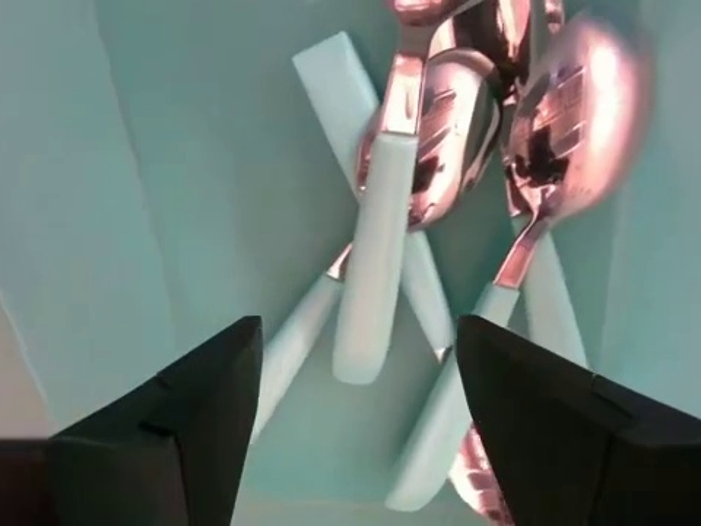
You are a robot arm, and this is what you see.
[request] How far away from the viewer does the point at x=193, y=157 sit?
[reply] 16.8 cm
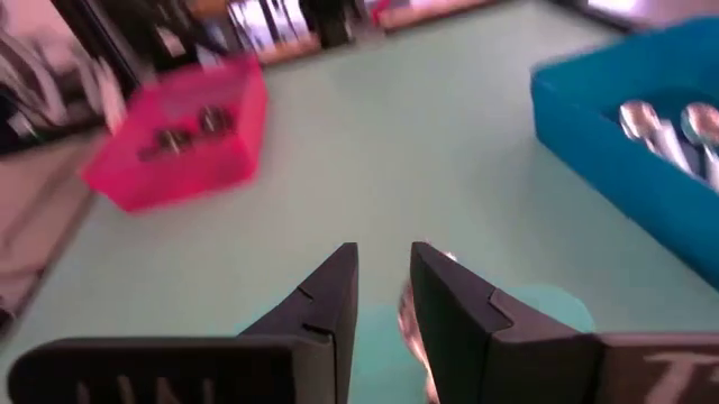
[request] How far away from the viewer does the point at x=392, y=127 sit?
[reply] 43.6 cm
